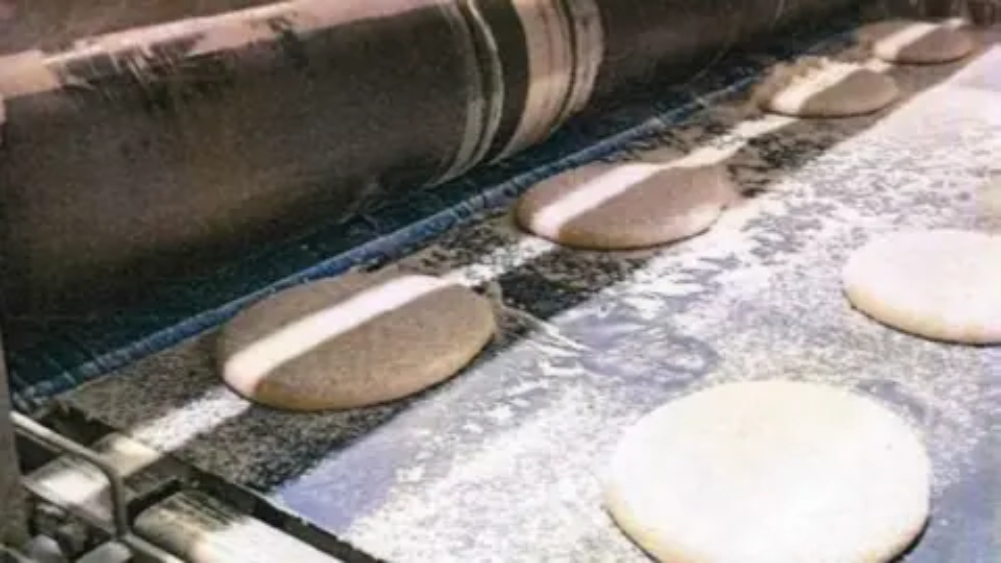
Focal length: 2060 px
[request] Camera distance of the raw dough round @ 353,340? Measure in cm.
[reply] 145.4
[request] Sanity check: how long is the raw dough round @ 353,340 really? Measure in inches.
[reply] 7.7
